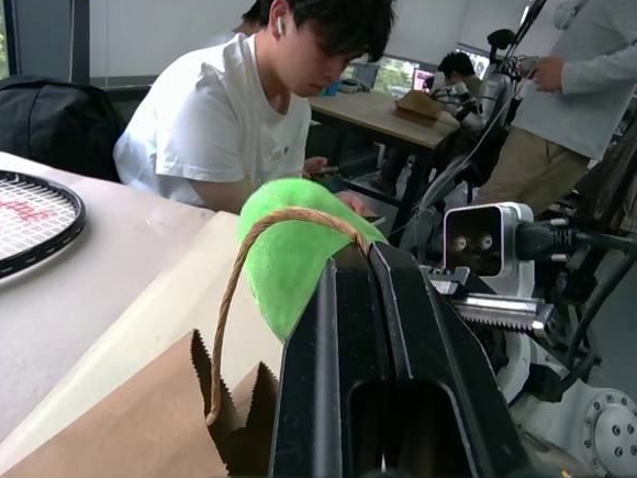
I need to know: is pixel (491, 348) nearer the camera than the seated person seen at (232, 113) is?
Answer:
yes
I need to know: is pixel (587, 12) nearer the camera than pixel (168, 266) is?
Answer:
no
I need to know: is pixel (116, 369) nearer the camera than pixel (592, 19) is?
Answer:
yes
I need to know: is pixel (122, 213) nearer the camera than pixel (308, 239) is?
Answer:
no
